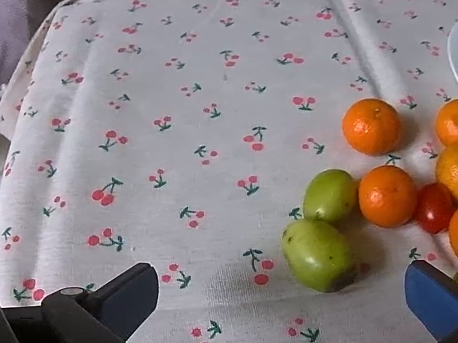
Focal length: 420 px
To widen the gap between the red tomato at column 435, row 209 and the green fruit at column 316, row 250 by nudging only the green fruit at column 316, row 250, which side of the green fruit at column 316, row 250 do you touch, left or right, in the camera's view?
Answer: right
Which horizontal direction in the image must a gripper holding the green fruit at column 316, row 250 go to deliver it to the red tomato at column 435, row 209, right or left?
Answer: right
